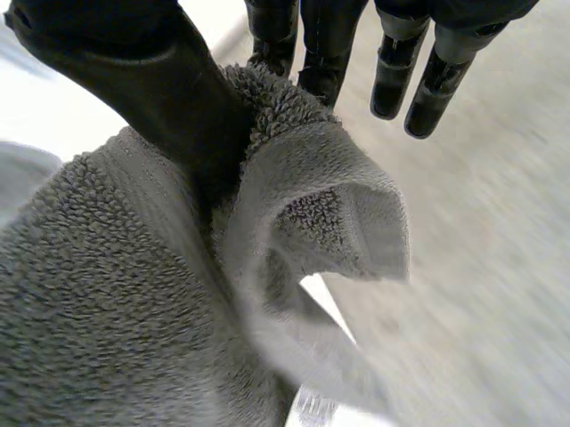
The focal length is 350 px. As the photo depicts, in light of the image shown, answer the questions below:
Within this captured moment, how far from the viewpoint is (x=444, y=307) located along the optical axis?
1.846 feet

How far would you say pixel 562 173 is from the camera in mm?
509

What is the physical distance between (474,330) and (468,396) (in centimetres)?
9.8

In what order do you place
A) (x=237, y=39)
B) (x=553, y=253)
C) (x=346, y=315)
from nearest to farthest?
(x=553, y=253) < (x=346, y=315) < (x=237, y=39)

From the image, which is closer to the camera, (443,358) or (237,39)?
(443,358)

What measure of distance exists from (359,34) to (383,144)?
25.1 cm

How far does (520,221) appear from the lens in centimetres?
52.7

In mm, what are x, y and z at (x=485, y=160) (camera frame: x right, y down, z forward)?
(331, -81, 565)

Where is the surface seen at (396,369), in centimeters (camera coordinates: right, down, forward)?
(19.3, 26.7, 58.5)

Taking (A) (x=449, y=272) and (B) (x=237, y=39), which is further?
(B) (x=237, y=39)

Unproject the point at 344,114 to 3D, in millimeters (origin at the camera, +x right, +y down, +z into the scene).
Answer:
(127, -196, 713)

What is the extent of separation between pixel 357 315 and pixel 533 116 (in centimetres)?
43.1

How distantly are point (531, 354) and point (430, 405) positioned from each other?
168 mm

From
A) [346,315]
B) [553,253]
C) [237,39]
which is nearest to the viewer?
[553,253]

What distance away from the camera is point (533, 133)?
0.54 m

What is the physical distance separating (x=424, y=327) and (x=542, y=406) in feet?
0.57

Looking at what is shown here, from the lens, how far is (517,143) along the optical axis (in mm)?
545

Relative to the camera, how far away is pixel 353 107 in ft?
2.32

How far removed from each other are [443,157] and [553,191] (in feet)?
0.54

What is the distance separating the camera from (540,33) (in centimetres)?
55.2

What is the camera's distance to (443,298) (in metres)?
0.56

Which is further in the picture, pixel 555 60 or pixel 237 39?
pixel 237 39

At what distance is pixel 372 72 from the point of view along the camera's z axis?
0.69 metres
